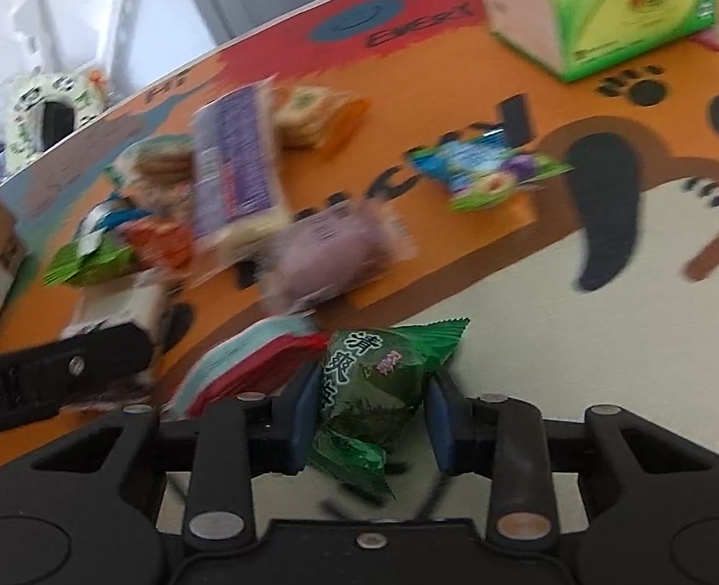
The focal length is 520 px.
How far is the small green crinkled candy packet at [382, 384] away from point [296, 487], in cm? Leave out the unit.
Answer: 6.2
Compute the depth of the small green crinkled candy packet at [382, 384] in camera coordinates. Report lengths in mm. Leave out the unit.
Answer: 126
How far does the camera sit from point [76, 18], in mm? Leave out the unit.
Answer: 1485
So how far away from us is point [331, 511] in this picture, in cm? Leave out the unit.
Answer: 15.4
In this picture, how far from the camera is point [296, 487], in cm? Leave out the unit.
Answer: 16.4
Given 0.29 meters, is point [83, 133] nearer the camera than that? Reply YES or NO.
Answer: NO
